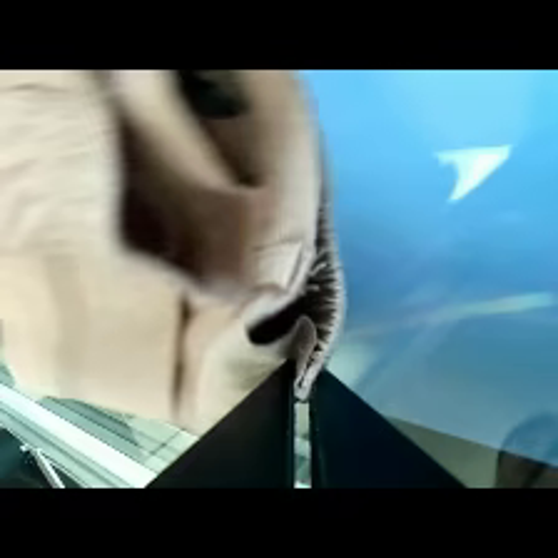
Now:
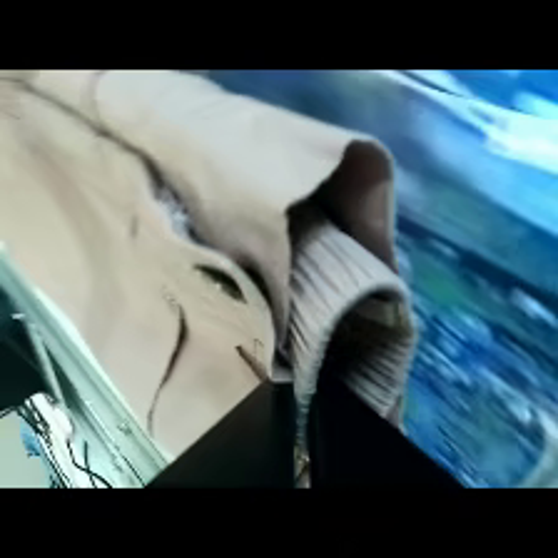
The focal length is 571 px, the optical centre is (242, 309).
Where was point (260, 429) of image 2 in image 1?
on the gripper
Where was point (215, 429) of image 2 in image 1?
on the gripper
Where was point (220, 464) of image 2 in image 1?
on the gripper
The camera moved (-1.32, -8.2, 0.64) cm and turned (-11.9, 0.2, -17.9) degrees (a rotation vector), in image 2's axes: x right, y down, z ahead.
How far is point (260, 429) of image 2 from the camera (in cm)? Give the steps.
Same point in image 1: it moves with the camera, so can't triangulate
Depth ~ 11.6 cm
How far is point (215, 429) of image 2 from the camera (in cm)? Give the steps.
Same point in image 1: it moves with the camera, so can't triangulate
Depth ~ 11.7 cm
